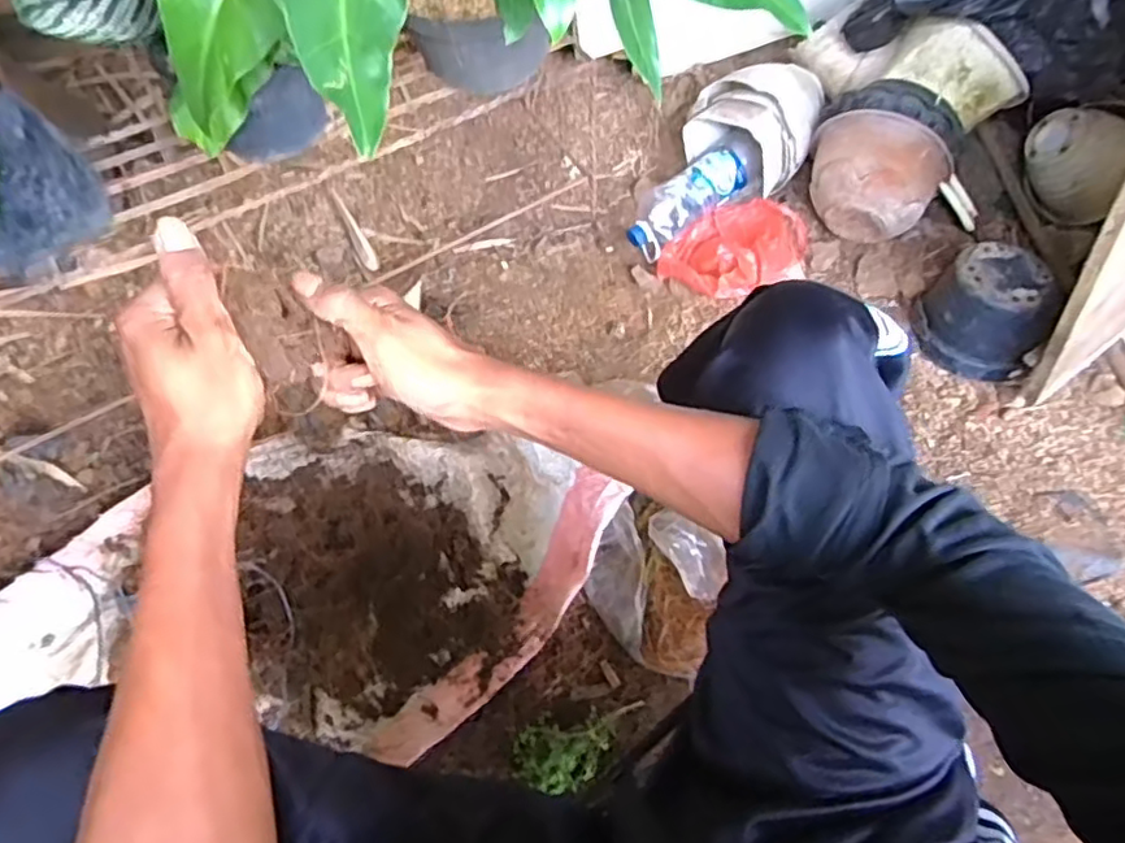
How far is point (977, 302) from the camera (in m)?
0.976
